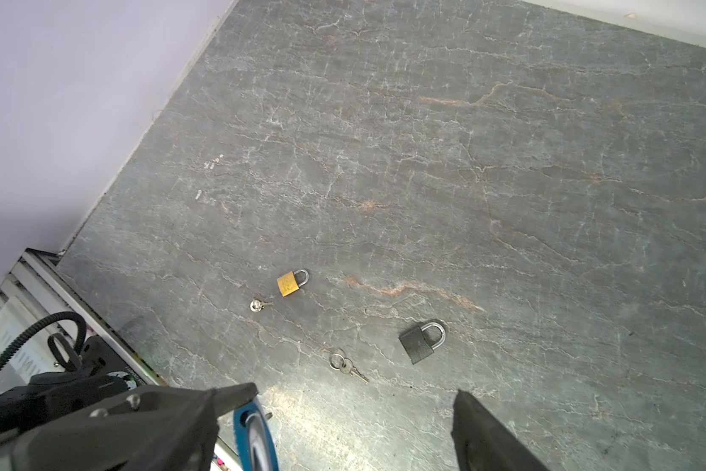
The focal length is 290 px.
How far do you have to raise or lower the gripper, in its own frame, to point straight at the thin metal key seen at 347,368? down: 195 millimetres
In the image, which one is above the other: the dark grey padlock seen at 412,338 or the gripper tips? the dark grey padlock seen at 412,338
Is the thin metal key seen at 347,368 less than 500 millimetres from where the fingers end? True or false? true
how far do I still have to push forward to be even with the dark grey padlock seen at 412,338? approximately 189 millimetres
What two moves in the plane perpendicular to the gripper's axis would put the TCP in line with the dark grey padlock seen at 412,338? right: 95 millimetres, down: 153 millimetres
